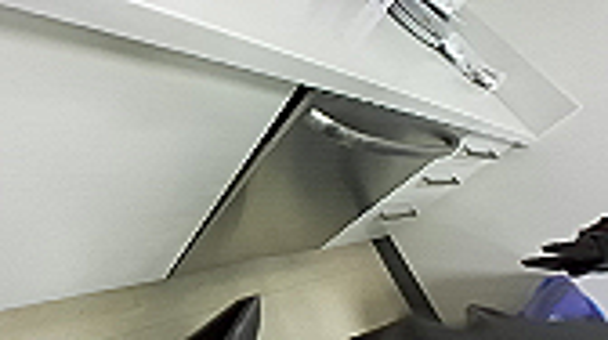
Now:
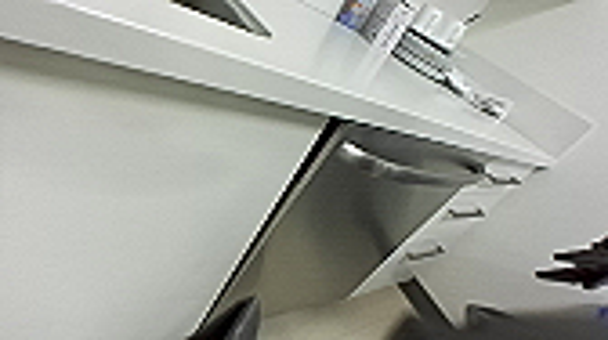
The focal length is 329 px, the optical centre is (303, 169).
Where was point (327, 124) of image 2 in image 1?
[295, 92]
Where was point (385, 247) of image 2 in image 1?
[361, 205]
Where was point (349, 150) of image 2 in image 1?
[316, 117]
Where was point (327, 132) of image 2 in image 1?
[297, 97]
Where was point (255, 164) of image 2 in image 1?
[224, 124]
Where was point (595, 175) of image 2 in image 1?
[570, 156]
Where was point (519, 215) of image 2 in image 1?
[492, 187]
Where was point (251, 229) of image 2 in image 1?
[223, 183]
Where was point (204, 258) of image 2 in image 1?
[178, 205]
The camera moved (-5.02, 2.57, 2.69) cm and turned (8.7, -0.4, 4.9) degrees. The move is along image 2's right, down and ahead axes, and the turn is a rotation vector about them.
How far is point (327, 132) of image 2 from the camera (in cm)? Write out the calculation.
Match in image 1: (297, 97)
Lens distortion: small
Corrected for the turn = (297, 97) rotated by (-8.7, 0.4, -4.9) degrees = (296, 149)
Disparity in x = 296 - 327 = -31 px
Pixels from centre = 296 - 303 = -7 px
Depth = (focal length * move right - pixels from centre * move ahead) / disparity = (329 * (-5.02) - (-7) * 2.69) / (-31) = (-1651.58 - (-18.83)) / (-31) = -1632.75 / (-31) = 52.7 cm
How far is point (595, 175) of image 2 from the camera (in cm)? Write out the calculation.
Match in image 1: (570, 156)
Lens distortion: small
Corrected for the turn = (570, 156) rotated by (-8.7, 0.4, -4.9) degrees = (574, 183)
Disparity in x = 574 - 595 = -21 px
Pixels from centre = 574 - 303 = 271 px
Depth = (focal length * move right - pixels from centre * move ahead) / disparity = (329 * (-5.02) - 271 * 2.69) / (-21) = (-1651.58 - 728.99) / (-21) = -2380.57 / (-21) = 113.4 cm
